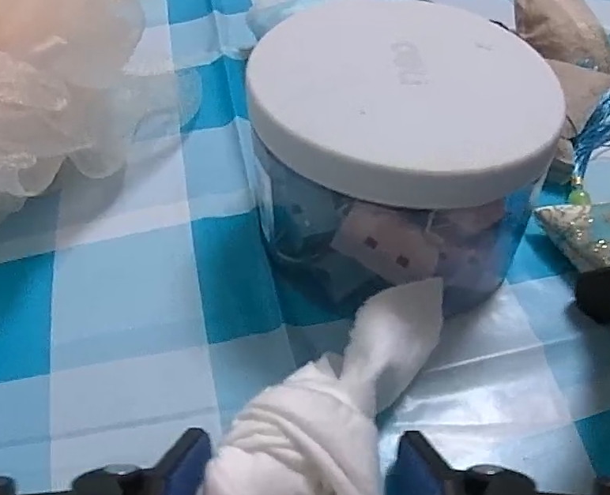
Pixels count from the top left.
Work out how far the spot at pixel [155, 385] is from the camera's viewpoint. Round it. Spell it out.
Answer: seven inches
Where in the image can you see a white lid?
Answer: [404, 143]
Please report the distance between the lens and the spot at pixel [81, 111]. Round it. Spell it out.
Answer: eight inches
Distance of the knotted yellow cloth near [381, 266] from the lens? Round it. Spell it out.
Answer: no knotted yellow cloth visible
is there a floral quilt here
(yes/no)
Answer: no
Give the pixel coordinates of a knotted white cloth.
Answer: [303, 483]
